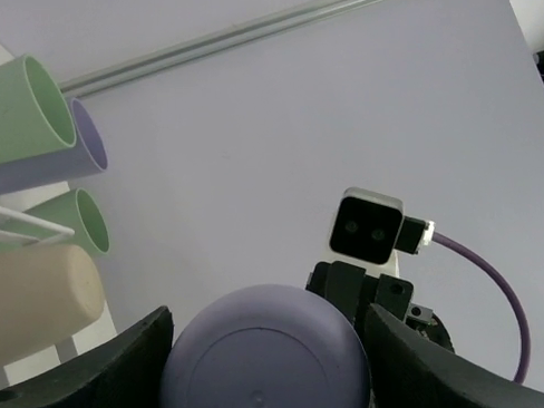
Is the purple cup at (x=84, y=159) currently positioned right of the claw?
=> No
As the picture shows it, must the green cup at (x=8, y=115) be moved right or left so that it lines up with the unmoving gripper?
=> Right
